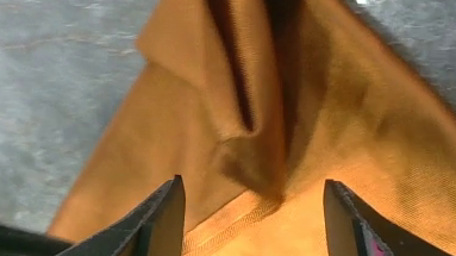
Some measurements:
depth of the napkin at pixel column 417, row 199:
15.6 centimetres
the napkin at pixel column 417, row 199 left or right of hand:
right
